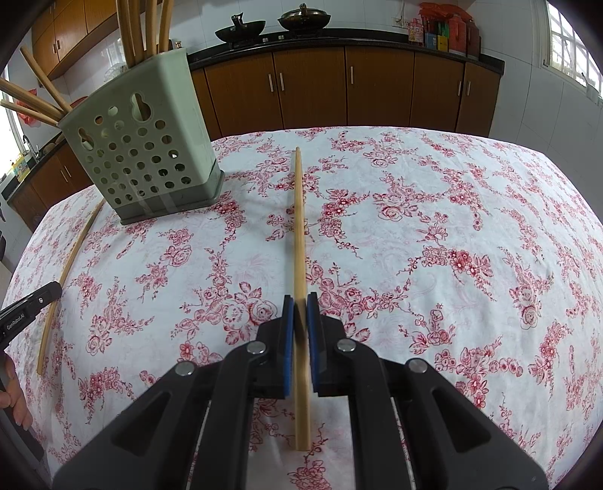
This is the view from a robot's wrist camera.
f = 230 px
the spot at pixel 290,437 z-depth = 8.4 centimetres
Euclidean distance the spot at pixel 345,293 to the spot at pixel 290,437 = 8.8 centimetres
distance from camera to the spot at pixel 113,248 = 18.2 centimetres
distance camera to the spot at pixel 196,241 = 17.3 centimetres
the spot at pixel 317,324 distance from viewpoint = 9.3 centimetres
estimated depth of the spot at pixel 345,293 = 13.4 centimetres
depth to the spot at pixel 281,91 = 106.2 centimetres
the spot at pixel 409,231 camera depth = 16.1 centimetres
